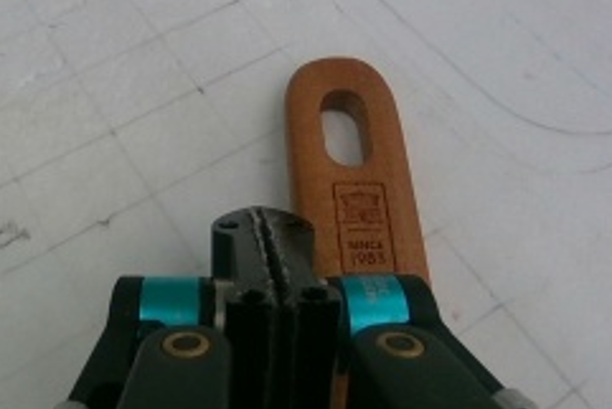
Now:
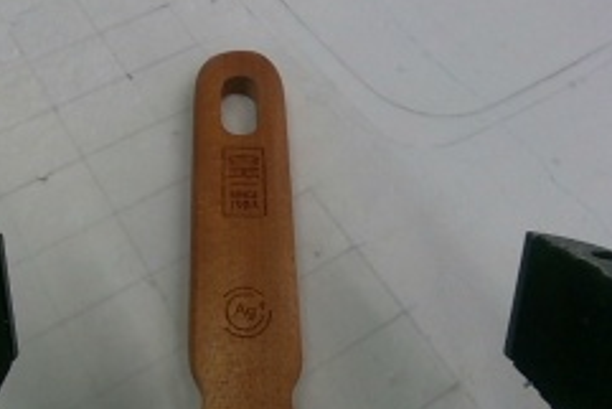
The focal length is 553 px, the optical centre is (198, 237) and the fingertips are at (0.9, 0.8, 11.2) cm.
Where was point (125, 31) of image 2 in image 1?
[190, 34]
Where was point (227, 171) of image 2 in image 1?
[341, 214]
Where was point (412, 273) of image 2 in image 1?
[577, 339]
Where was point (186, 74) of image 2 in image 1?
[270, 87]
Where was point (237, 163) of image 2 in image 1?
[352, 204]
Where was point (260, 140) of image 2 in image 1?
[377, 174]
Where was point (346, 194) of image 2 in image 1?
[482, 236]
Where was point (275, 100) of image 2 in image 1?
[388, 120]
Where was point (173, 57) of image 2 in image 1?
[252, 65]
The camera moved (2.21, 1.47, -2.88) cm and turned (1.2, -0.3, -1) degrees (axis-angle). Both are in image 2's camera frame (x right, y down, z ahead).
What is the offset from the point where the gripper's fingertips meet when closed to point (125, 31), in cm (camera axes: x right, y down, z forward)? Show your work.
In image 1: (190, 34)
Lens distortion: small
With the camera's turn undone = (190, 34) rotated by (-1.2, 0.3, 1) degrees = (196, 47)
Shift in x = 196 - 125 = 71 px
Pixels from centre = 196 - 198 = -2 px
Depth = (focal length * move right - pixels from centre * move ahead) / shift = (553 * 2.21 - (-2) * (-2.88)) / 71 = (1222.13 - 5.76) / 71 = 1216.37 / 71 = 17.1 cm
Right of the camera = (x - centre x) * depth / focal length = (125 - 198) * 17.1 / 553 = -2.3 cm
Down from the camera = (y - centre y) * depth / focal length = (31 - 237) * 17.1 / 553 = -6.4 cm
Offset = (right, down, depth) - fingertips = (-2.3, -6.4, 17.1) - (0.9, 0.8, 11.2) = (-3.2, -7.2, 5.9) cm
Would closing now pinch that exact spot? no
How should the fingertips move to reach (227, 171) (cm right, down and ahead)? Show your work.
In image 1: (341, 214)
Lens distortion: small
With the camera's turn undone = (341, 214) rotated by (-1.2, 0.3, 1) degrees = (344, 228)
Shift in x = 344 - 227 = 117 px
Pixels from centre = 344 - 198 = 146 px
Depth = (focal length * move right - pixels from centre * move ahead) / shift = (553 * 2.21 - 146 * (-2.88)) / 117 = (1222.13 - (-420.48)) / 117 = 1642.61 / 117 = 14.0 cm
Right of the camera = (x - centre x) * depth / focal length = (227 - 198) * 14.0 / 553 = 0.7 cm
Down from the camera = (y - centre y) * depth / focal length = (171 - 237) * 14.0 / 553 = -1.7 cm
Offset = (right, down, depth) - fingertips = (0.7, -1.7, 14.0) - (0.9, 0.8, 11.2) = (-0.2, -2.5, 2.8) cm
Would closing now pinch that exact spot? no
